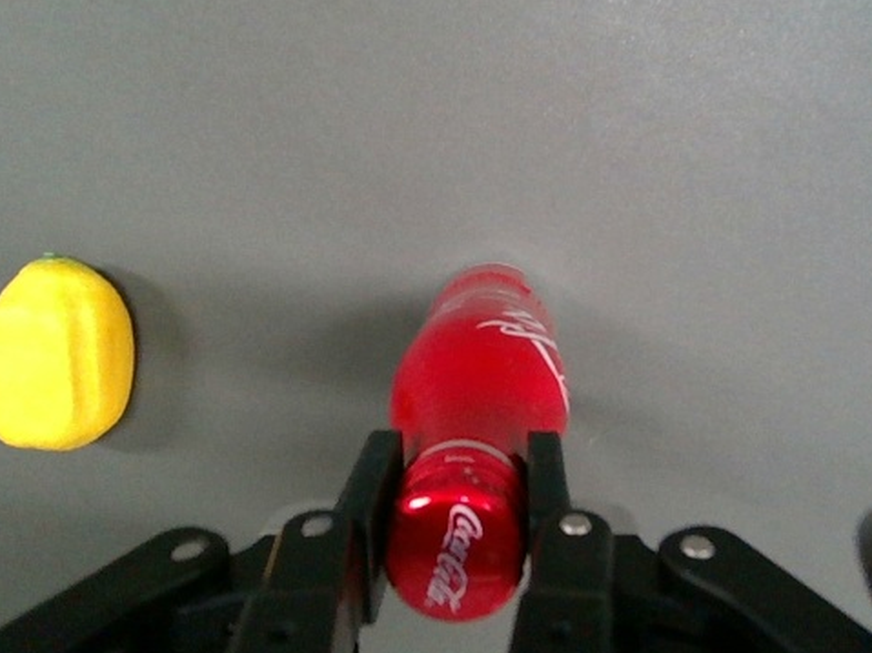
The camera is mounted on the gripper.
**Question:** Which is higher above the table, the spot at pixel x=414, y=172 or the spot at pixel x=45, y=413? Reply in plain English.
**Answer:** The one that's higher is the spot at pixel x=45, y=413.

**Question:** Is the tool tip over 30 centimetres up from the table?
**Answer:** no

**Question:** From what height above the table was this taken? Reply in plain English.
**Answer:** The camera is 29.8 centimetres above the table.

